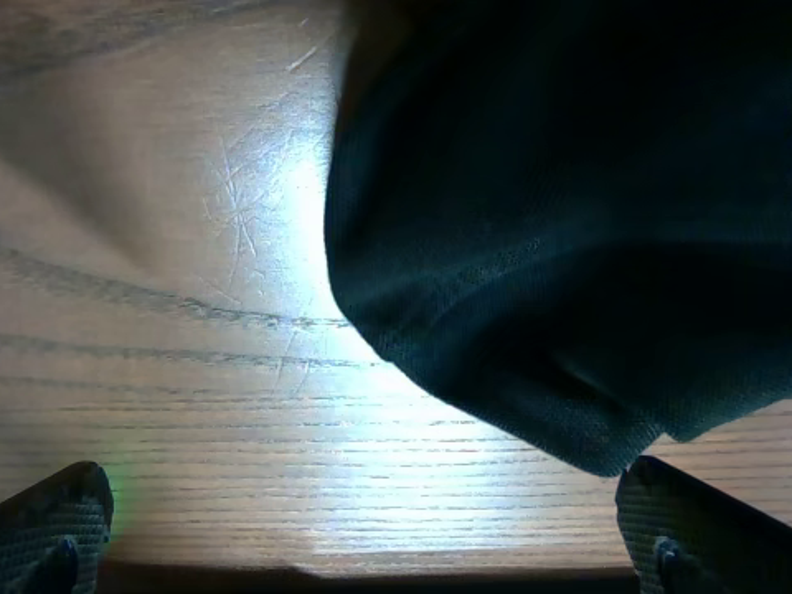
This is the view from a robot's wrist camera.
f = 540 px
The gripper is lined up with the black garment at (609,213) once it moves 4.8 cm right and 4.2 cm up.
The distance from the camera to the black garment at (609,213) is 10.2 cm.
